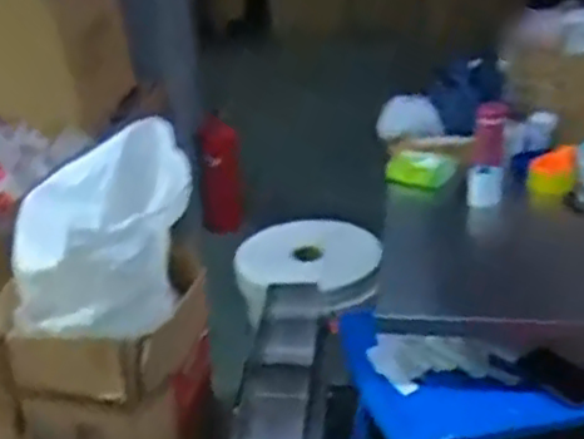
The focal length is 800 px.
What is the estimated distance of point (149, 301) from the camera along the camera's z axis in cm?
143.7

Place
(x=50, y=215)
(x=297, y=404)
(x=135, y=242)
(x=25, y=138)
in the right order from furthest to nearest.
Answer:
(x=25, y=138) → (x=297, y=404) → (x=50, y=215) → (x=135, y=242)

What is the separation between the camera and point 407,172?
1.83m

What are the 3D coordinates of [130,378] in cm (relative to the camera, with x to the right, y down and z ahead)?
(-30.2, 29.8, 148.8)

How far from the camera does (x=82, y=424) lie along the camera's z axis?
60.49 inches

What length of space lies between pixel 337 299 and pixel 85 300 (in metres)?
0.74

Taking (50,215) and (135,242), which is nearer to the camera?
(135,242)

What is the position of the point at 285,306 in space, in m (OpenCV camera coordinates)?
(-0.017, 0.212, 1.947)

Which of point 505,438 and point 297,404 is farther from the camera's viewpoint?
point 297,404

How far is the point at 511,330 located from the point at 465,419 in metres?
0.18

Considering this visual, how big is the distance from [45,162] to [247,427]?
92.0cm

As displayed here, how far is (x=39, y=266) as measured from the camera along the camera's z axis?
1360mm

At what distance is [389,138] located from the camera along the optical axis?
210.7 cm

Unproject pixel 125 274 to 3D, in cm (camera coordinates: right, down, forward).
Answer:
(-28.6, 9.4, 137.1)

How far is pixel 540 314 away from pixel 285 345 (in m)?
0.76

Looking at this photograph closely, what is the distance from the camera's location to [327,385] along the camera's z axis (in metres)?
1.69

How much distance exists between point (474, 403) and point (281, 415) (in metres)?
0.40

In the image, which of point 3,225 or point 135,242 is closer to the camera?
point 135,242

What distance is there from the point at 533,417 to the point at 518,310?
78.9 cm

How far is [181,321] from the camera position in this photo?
154.7 cm

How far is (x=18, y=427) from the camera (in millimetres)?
1523

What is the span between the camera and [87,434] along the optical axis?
1.55m

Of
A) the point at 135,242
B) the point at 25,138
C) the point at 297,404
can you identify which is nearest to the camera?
the point at 135,242
